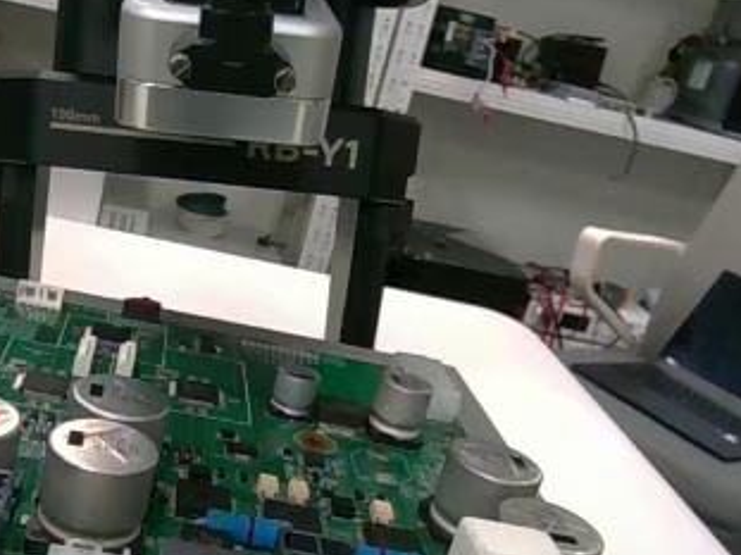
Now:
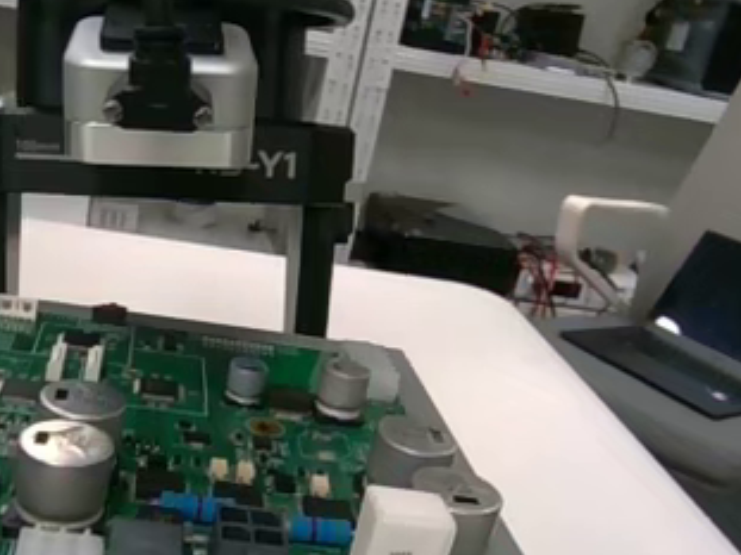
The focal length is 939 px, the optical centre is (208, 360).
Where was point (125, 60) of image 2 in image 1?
[194, 12]
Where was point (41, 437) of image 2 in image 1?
[75, 437]
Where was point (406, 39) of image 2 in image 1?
[428, 61]
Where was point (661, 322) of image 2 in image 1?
[673, 360]
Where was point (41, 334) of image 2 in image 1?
[67, 326]
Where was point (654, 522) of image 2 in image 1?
out of view
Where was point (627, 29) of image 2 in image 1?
[650, 65]
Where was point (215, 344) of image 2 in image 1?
[255, 348]
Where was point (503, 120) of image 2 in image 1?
[520, 148]
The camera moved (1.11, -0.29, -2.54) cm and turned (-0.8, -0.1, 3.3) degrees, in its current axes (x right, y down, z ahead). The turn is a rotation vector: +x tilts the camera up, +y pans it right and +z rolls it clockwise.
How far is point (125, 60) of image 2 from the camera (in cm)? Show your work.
Same point in image 1: (194, 12)
Lens distortion: small
Without the rotation = (194, 12) rotated by (0.8, 0.1, -3.3) degrees = (175, -2)
Shift in y = -2 - 60 = -62 px
Pixels from centre = -2 - 360 = -362 px
Depth = (focal length × move down - pixels from centre × move ahead) / shift = (939 × (-0.29) - (-362) × (-2.54)) / (-62) = (-272.31 - 919.48) / (-62) = -1191.79 / (-62) = 19.2 cm
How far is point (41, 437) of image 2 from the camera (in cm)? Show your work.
Same point in image 1: (75, 437)
Lens distortion: small
Without the rotation = (75, 437) rotated by (0.8, 0.1, -3.3) degrees = (81, 431)
Shift in x = 81 - 41 = 40 px
Pixels from centre = 81 - 208 = -127 px
Depth = (focal length × move right - pixels from centre × move ahead) / shift = (939 × 1.11 - (-127) × (-2.54)) / 40 = (1042.29 - 322.58) / 40 = 719.71 / 40 = 18.0 cm
